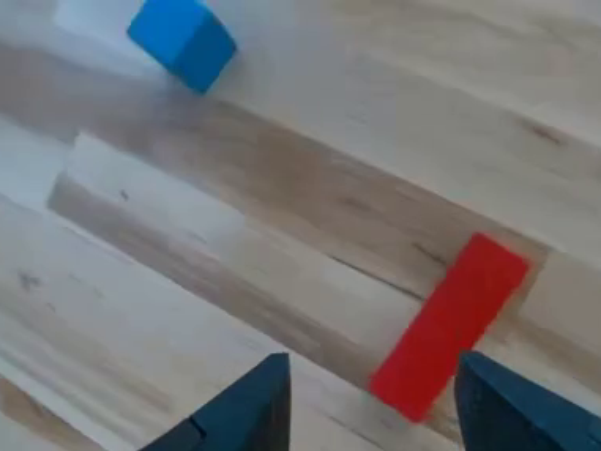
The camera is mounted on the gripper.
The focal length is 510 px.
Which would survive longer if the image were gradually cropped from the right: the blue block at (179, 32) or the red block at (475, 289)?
the blue block
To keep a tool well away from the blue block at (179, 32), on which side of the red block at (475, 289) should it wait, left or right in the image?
right
